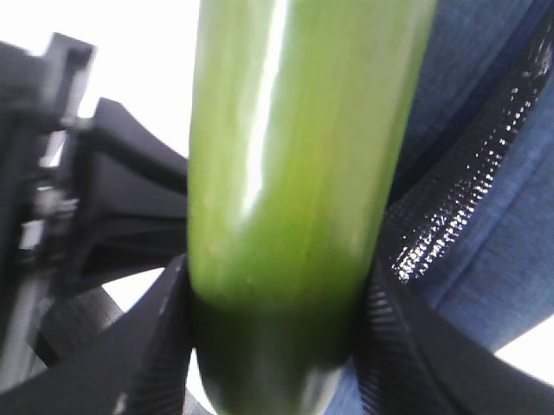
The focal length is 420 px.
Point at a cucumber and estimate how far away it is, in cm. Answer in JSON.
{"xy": [305, 82], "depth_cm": 7.5}
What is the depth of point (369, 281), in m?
0.100
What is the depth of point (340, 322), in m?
0.101
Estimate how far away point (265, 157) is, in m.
0.080
